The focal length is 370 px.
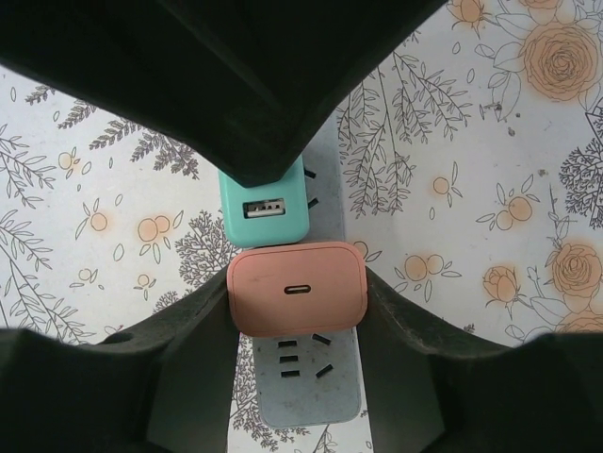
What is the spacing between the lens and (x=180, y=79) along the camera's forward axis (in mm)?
67

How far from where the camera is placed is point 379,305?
100mm

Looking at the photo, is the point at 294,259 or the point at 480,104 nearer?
the point at 294,259

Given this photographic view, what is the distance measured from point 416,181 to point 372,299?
3.80 inches

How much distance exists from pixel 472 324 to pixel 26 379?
0.621 feet

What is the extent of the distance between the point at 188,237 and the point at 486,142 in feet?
0.51

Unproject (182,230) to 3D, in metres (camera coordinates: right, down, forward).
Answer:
(-0.059, 0.003, 0.181)

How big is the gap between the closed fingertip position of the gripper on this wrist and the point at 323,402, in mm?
57

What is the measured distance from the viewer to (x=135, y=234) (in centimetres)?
18.1

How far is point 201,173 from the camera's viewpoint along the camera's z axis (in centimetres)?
18.2

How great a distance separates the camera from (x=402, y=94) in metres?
0.18

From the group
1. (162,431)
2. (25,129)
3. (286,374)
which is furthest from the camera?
(25,129)

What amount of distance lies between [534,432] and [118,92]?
0.07m

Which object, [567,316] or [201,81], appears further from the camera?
[567,316]

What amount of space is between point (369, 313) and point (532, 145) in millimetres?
140

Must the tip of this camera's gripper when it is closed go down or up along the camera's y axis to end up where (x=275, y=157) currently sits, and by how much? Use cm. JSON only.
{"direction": "up", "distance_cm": 3.6}

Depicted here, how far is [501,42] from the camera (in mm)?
186

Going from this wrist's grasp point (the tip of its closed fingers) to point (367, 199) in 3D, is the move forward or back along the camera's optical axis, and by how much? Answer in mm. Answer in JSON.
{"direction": "forward", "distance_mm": 35}

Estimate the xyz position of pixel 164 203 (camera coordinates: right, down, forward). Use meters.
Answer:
(-0.068, -0.011, 0.181)

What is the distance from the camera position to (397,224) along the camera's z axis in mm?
184

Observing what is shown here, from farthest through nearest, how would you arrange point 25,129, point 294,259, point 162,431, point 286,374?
point 25,129, point 286,374, point 294,259, point 162,431

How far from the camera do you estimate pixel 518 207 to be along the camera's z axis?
18.6 centimetres

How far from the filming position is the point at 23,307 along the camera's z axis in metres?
0.18

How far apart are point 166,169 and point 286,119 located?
0.396 ft

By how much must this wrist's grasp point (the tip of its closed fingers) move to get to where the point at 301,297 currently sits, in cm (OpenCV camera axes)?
(0.1, 0.3, -3.6)

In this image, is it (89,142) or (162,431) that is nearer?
(162,431)

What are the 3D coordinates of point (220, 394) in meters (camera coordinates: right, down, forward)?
(-0.024, 0.048, 0.106)
